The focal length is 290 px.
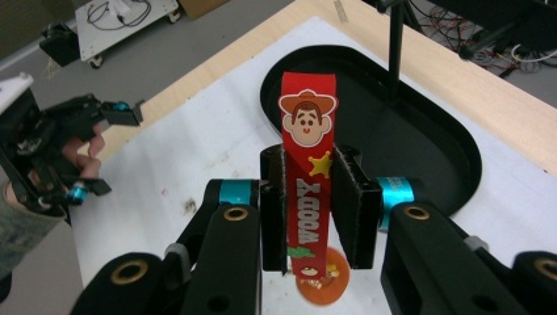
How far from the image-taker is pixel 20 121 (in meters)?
0.295

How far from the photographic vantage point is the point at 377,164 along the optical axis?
1.095ft

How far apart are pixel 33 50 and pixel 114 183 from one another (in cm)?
238.4

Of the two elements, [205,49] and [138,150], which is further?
[205,49]

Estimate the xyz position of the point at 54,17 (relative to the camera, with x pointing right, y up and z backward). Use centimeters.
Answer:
(-158.9, 99.2, -201.5)

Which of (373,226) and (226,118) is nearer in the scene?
(373,226)

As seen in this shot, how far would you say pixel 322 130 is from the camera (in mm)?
84

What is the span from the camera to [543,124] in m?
0.325

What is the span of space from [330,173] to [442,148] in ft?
0.935

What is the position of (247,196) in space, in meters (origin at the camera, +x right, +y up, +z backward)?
(-0.008, -0.011, -0.078)

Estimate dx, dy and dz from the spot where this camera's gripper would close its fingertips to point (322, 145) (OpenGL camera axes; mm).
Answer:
(4, 10, 27)

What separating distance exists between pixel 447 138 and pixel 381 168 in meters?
0.079

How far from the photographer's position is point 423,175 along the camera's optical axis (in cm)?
31.2

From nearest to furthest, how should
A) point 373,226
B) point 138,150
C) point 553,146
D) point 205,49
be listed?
point 373,226
point 553,146
point 138,150
point 205,49

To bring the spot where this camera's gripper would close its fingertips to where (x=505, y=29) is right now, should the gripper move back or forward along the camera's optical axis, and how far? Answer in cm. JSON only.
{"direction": "forward", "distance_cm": 4.3}

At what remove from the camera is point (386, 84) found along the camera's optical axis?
14.53 inches

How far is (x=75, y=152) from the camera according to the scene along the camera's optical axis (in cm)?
33.7

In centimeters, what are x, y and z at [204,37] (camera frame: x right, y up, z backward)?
(-41.6, 67.5, -160.4)

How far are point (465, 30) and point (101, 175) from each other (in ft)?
4.622

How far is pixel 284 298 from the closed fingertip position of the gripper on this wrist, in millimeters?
231

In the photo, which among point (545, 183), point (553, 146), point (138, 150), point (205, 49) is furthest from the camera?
point (205, 49)

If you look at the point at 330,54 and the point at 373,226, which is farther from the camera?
the point at 330,54

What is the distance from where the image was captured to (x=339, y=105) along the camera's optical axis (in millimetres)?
386

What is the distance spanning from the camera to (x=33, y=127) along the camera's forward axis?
0.311m

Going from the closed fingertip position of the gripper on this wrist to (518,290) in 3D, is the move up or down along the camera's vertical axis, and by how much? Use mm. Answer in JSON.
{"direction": "down", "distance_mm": 19}

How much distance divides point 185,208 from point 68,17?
2.432m

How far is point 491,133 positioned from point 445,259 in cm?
36.2
